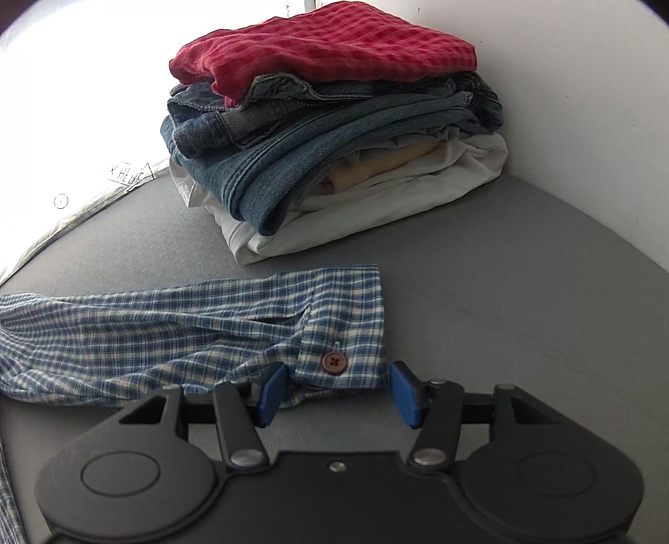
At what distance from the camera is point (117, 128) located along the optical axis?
0.373m

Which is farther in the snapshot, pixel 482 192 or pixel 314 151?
pixel 482 192

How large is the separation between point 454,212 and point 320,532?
29.6cm

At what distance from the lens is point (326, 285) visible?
20.4cm

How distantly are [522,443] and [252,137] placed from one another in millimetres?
257

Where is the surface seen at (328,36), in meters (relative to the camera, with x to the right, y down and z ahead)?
(-0.014, -0.266, 0.245)

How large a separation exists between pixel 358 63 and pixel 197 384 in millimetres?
237

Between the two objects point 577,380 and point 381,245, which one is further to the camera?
point 381,245

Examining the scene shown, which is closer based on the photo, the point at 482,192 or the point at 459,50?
the point at 459,50

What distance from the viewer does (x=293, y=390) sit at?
0.165m

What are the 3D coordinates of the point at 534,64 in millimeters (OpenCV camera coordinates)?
(218, -254, 228)

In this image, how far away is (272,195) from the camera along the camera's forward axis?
7.82 inches

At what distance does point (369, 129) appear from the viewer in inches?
8.41

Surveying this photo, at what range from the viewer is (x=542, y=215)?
10.89 inches

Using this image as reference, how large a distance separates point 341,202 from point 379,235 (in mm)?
45

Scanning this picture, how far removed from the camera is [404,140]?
261 millimetres

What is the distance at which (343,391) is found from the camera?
0.164 m

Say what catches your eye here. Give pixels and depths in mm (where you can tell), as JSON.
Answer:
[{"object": "brown button", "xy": [333, 362], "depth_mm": 163}, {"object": "white wall", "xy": [586, 83]}]
